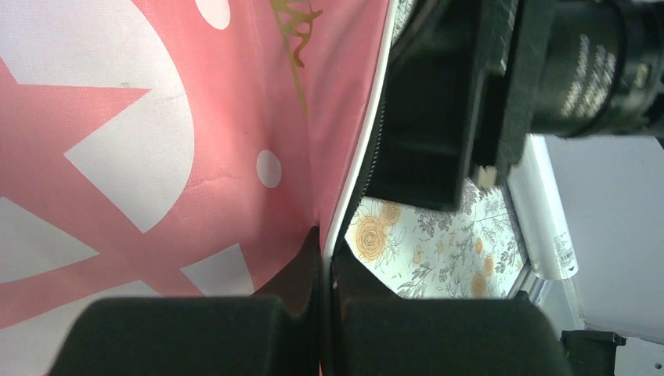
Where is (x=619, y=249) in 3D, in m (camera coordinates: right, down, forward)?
(0.529, 0.107, 0.615)

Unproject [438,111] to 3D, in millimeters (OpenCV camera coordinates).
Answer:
(42, -32, 134)

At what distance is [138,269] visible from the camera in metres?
0.202

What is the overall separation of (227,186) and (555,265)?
1.720 ft

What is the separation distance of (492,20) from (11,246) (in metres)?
0.239

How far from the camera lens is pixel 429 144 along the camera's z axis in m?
0.135

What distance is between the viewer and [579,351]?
1.301 ft

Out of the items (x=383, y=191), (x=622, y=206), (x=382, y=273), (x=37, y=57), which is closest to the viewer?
(x=383, y=191)

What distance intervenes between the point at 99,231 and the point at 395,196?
0.167 meters

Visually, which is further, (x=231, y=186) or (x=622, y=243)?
(x=622, y=243)

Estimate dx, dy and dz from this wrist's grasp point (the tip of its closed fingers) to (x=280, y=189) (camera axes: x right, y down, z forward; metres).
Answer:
(-0.033, -0.020, 0.078)

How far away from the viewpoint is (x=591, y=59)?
0.422ft

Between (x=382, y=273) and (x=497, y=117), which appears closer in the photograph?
(x=497, y=117)

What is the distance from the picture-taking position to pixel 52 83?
175 mm

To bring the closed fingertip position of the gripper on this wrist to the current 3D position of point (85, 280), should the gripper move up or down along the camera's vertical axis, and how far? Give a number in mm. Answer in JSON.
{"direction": "down", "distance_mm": 31}

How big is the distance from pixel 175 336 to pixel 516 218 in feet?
2.003

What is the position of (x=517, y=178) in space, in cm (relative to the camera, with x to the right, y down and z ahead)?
(28.9, -2.1, 52.8)

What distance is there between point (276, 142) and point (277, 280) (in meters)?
0.151

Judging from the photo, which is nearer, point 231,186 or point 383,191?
point 383,191

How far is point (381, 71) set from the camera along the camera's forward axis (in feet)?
0.345

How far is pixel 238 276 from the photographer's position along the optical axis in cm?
22.9

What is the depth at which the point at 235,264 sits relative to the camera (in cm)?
22.8

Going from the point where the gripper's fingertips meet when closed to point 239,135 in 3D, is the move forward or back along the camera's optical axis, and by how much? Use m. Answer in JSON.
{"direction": "forward", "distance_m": 0.072}

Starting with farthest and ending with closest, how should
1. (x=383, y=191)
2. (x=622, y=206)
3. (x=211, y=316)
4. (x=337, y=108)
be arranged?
(x=622, y=206) > (x=383, y=191) > (x=337, y=108) > (x=211, y=316)

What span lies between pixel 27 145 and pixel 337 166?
0.549ft

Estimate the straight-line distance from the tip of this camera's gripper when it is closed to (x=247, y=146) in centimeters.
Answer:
10.4

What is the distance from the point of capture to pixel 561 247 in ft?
1.677
